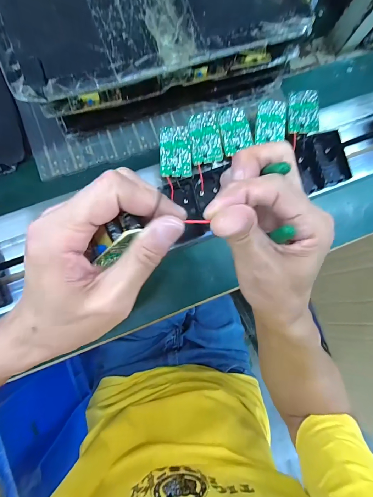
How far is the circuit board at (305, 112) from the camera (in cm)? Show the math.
Edge pixels: (303, 90), (303, 134)
Actual span ≈ 5.6 cm
Apparent span = 134 − 90 = 44 px
Focal length ≈ 260 px
Depth = focal length × actual span ÷ apparent span = 260 × 5.6 ÷ 44 = 33.1 cm
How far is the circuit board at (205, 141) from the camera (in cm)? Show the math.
Edge pixels: (201, 112), (208, 163)
Actual span ≈ 6.4 cm
Apparent span = √((208 − 201)² + (163 − 112)²) = 51 px
Depth = focal length × actual span ÷ apparent span = 260 × 6.4 ÷ 51 = 32.6 cm
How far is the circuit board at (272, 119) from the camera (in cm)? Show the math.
Edge pixels: (270, 99), (270, 142)
Actual span ≈ 5.5 cm
Apparent span = 142 − 99 = 43 px
Depth = focal length × actual span ÷ apparent span = 260 × 5.5 ÷ 43 = 33.3 cm
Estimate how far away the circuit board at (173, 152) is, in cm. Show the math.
Edge pixels: (175, 126), (176, 177)
Actual span ≈ 6.3 cm
Apparent span = √((176 − 175)² + (177 − 126)²) = 51 px
Depth = focal length × actual span ÷ apparent span = 260 × 6.3 ÷ 51 = 32.1 cm
